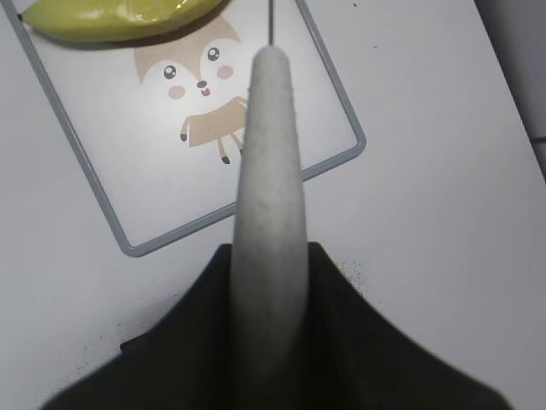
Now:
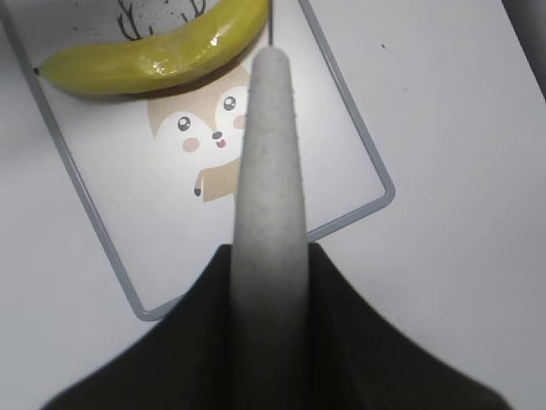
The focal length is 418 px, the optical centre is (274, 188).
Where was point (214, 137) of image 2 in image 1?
[199, 85]
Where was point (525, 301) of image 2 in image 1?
[476, 241]
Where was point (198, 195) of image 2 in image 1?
[184, 140]
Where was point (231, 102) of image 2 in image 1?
[215, 52]
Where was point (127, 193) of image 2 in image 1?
[114, 137]
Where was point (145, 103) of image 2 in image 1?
[131, 51]
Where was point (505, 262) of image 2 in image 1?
[460, 206]
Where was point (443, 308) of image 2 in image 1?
[405, 247]
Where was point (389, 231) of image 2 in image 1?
[359, 177]
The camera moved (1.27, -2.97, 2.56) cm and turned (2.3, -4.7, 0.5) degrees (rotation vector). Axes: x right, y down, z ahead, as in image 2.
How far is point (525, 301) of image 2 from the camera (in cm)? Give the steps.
In image 1: (476, 241)
Lens distortion: small
With the camera's turn undone = (476, 241) rotated by (-2.3, 4.7, -0.5) degrees = (522, 259)
Shift in y = 259 - 301 = -42 px
Pixels from centre = 259 - 188 = 71 px
Depth = (focal length × move down - pixels from centre × move ahead) / shift = (418 × (-2.97) - 71 × 2.56) / (-42) = (-1241.46 - 181.76) / (-42) = -1423.22 / (-42) = 33.9 cm
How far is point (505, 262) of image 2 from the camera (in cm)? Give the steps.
In image 1: (460, 206)
Lens distortion: small
With the camera's turn undone = (460, 206) rotated by (-2.3, 4.7, -0.5) degrees = (504, 222)
Shift in y = 222 - 262 = -40 px
Pixels from centre = 222 - 188 = 34 px
Depth = (focal length × move down - pixels from centre × move ahead) / shift = (418 × (-2.97) - 34 × 2.56) / (-40) = (-1241.46 - 87.04) / (-40) = -1328.5 / (-40) = 33.2 cm
